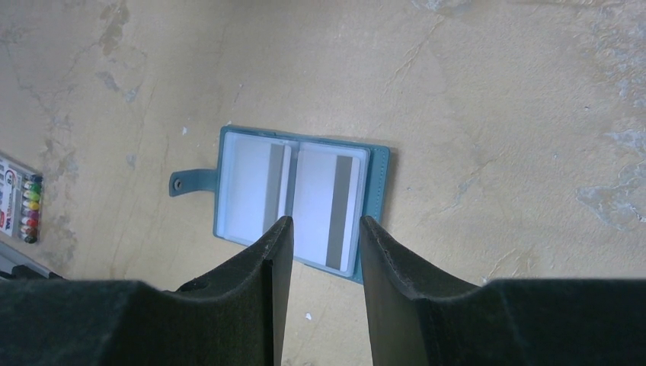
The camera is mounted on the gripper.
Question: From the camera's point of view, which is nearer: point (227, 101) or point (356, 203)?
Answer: point (356, 203)

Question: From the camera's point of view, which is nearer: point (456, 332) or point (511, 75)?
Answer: point (456, 332)

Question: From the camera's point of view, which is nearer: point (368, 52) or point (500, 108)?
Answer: point (500, 108)

